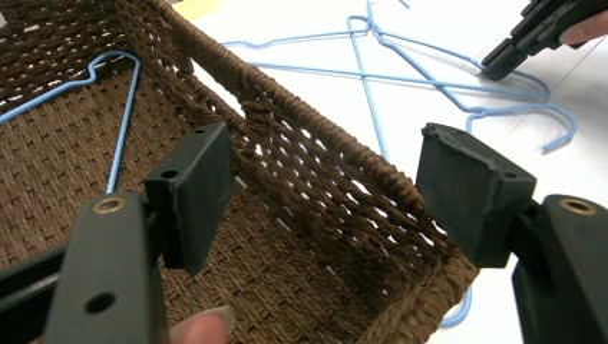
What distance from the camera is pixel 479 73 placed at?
369mm

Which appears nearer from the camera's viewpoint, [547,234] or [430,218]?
[547,234]

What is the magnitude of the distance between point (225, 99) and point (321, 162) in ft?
0.650

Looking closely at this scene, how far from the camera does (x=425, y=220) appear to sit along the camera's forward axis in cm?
12.5

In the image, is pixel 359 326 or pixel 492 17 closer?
pixel 359 326

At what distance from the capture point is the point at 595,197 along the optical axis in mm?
267

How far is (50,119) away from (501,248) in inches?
14.50

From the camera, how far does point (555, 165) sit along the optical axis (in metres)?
0.288

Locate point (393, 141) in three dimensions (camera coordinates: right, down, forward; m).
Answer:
(0.086, -0.030, 0.300)

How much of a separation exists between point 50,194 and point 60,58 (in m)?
0.150

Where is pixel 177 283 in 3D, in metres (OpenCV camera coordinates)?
(-0.086, 0.075, 0.211)

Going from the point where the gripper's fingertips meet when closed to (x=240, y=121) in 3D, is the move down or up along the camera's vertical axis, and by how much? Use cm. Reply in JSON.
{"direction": "up", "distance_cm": 3.2}

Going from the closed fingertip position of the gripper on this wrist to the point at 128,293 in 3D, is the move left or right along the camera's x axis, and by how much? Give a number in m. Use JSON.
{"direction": "left", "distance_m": 0.034}

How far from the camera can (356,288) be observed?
0.210 m

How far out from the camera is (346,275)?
0.709 feet

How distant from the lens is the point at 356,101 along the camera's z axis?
1.093ft

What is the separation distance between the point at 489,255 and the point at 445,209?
19 millimetres

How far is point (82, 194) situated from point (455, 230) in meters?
0.273

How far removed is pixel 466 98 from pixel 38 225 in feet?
1.358

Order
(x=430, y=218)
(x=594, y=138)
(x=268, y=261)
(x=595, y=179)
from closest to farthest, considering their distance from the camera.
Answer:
(x=430, y=218) < (x=268, y=261) < (x=595, y=179) < (x=594, y=138)

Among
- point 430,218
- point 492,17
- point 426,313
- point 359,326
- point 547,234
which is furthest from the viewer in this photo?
point 492,17

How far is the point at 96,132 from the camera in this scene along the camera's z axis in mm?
287

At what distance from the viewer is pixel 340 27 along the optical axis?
0.420 metres

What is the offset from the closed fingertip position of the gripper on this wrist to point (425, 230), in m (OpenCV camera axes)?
(0.046, 0.029, 0.022)

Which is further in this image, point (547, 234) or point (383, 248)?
point (383, 248)

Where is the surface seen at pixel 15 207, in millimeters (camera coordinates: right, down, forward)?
(-224, 27, 239)

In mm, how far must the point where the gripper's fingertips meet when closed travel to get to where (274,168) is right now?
99
